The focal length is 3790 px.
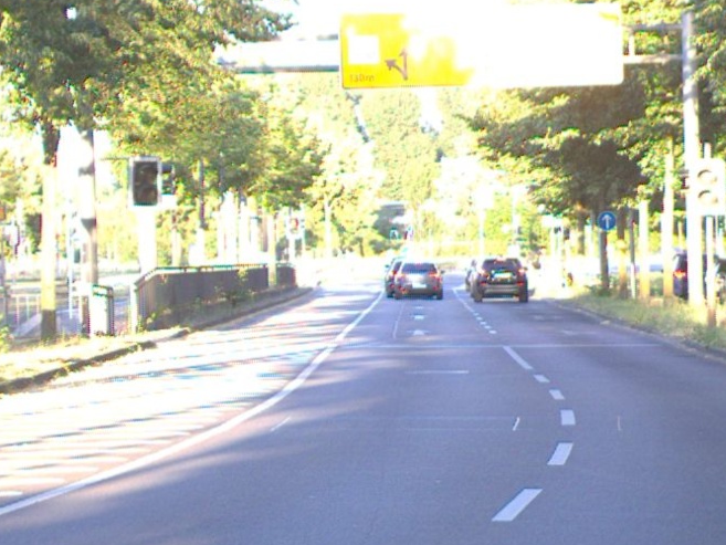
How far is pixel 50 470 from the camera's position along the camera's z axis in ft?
83.3

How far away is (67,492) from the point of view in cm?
2270

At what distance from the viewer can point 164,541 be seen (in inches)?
748

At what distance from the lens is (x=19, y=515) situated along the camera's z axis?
20722 mm
